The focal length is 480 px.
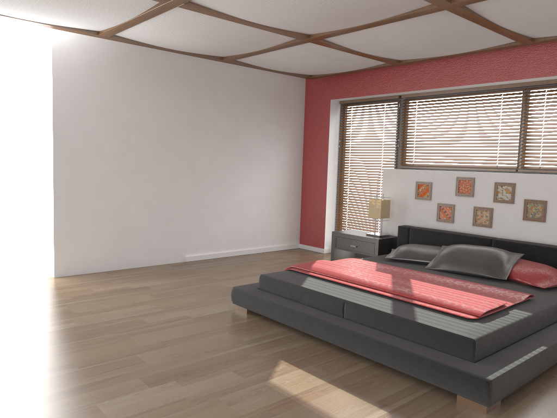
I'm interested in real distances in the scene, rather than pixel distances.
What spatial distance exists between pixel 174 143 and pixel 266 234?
1.85 meters

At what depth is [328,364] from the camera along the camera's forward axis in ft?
9.71

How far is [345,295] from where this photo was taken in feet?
11.1

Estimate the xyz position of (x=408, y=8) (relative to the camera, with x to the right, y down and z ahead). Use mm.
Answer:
(956, -1468, 3541)

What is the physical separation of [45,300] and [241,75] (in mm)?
3537

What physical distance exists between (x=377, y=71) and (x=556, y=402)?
14.2ft

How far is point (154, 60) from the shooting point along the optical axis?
17.5 ft

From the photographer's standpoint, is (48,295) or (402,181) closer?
(48,295)

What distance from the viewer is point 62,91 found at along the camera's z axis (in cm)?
474

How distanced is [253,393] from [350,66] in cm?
405

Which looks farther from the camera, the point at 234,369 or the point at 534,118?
the point at 534,118

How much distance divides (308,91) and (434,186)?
8.07 feet

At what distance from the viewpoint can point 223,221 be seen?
6149mm

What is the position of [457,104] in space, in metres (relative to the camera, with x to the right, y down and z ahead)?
(1.98, -1.16, 5.35)

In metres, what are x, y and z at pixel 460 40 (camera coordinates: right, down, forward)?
(1.58, -1.47, 4.19)

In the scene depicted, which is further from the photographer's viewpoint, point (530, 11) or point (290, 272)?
point (290, 272)

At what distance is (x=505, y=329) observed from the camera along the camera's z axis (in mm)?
2816

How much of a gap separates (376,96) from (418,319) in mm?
3818

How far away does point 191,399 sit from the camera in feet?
8.09

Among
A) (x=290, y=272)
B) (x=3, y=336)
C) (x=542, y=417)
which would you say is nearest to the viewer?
(x=542, y=417)

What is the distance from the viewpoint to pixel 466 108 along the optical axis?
17.2 feet

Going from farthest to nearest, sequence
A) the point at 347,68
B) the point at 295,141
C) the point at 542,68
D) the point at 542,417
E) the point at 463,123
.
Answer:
the point at 295,141 → the point at 347,68 → the point at 463,123 → the point at 542,68 → the point at 542,417

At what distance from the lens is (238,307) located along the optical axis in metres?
3.97
